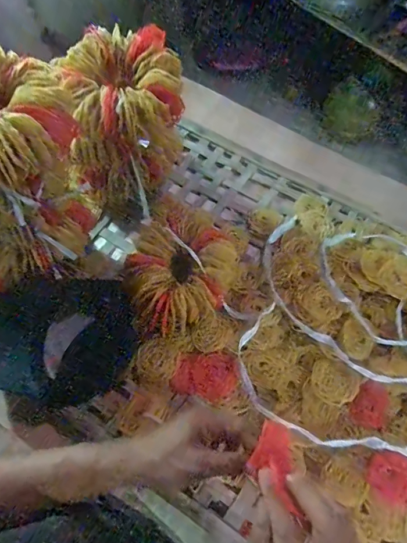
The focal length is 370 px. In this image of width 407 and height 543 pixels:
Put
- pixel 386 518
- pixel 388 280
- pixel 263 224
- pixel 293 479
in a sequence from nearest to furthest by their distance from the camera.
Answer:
pixel 293 479, pixel 386 518, pixel 388 280, pixel 263 224

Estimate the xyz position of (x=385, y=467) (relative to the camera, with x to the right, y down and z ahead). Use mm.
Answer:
(244, 263, 499)

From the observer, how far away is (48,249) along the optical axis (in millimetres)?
525

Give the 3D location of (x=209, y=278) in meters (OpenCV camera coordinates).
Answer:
(0.009, 0.011, 0.554)

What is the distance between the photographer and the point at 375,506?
48.4cm

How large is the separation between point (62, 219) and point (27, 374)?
23.0 centimetres

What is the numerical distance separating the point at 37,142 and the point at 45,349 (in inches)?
11.98

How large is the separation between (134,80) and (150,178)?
148 millimetres

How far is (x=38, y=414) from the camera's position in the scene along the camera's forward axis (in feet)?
1.721

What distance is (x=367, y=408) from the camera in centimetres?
53.8

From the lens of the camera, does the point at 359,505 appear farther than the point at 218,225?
No

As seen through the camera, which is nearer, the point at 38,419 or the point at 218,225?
the point at 38,419

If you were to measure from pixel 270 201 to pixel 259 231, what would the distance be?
75 millimetres

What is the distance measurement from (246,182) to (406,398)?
0.456 meters

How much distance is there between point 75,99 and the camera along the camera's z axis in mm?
466

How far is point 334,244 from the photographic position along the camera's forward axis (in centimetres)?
64.4

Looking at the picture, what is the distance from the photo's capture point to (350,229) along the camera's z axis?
0.672 m

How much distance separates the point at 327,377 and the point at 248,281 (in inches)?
7.59

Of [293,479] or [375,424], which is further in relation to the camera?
[375,424]

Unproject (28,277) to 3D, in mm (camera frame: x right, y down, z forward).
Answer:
(-259, 8, 543)

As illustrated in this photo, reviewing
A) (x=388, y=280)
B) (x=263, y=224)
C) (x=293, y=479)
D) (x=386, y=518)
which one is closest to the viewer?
(x=293, y=479)

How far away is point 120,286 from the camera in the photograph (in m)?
0.568

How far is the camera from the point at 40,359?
1.768 feet
